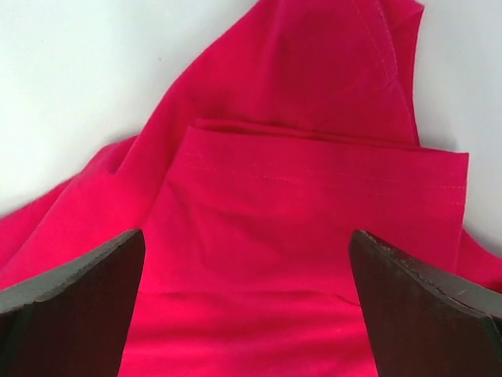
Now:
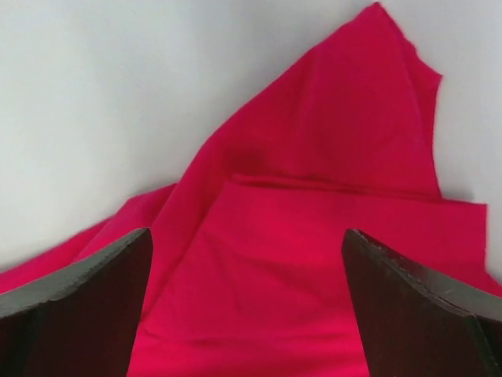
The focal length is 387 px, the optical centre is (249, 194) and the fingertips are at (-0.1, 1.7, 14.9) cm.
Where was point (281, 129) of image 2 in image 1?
[247, 71]
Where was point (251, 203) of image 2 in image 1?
[216, 151]
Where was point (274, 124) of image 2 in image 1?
[239, 66]
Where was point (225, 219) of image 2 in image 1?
[190, 168]
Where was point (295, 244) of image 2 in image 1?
[262, 194]
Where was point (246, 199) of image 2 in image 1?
[211, 146]
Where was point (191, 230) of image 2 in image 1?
[158, 180]
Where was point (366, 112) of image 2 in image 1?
[335, 49]
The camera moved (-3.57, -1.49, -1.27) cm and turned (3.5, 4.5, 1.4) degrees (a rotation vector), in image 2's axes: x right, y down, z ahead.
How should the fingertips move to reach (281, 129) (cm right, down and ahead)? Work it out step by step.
Match in image 1: (247, 71)
Lens distortion: small
Corrected for the turn = (247, 71) rotated by (-3.5, -4.5, -1.4) degrees = (214, 97)
Parallax in x = 214 − 281 = -67 px
Pixels from centre = 214 − 249 = -35 px
Depth = (focal length × move right − pixels from centre × move ahead) / parallax = (387 × (-3.57) − (-35) × (-1.27)) / (-67) = (-1381.59 − 44.45) / (-67) = -1426.04 / (-67) = 21.3 cm
Right of the camera = (x − centre x) × depth / focal length = (281 − 249) × 21.3 / 387 = 1.8 cm
Down from the camera = (y − centre y) × depth / focal length = (129 − 194) × 21.3 / 387 = -3.6 cm
From the fingertips = (right, down, depth) − fingertips = (1.8, -3.6, 21.3) − (-0.1, 1.7, 14.9) = (1.9, -5.3, 6.4) cm
If I closed now, would that point be between the fingertips? no
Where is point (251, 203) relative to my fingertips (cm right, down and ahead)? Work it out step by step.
Match in image 1: (216, 151)
Lens distortion: small
Corrected for the turn = (216, 151) rotated by (-3.5, -4.5, -1.4) degrees = (185, 176)
Parallax in x = 185 − 251 = -66 px
Pixels from centre = 185 − 249 = -64 px
Depth = (focal length × move right − pixels from centre × move ahead) / parallax = (387 × (-3.57) − (-64) × (-1.27)) / (-66) = (-1381.59 − 81.28) / (-66) = -1462.87 / (-66) = 22.2 cm
Right of the camera = (x − centre x) × depth / focal length = (251 − 249) × 22.2 / 387 = 0.1 cm
Down from the camera = (y − centre y) × depth / focal length = (203 − 194) × 22.2 / 387 = 0.5 cm
From the fingertips = (right, down, depth) − fingertips = (0.1, 0.5, 22.2) − (-0.1, 1.7, 14.9) = (0.2, -1.2, 7.3) cm
If I closed now, would that point be between the fingertips? no
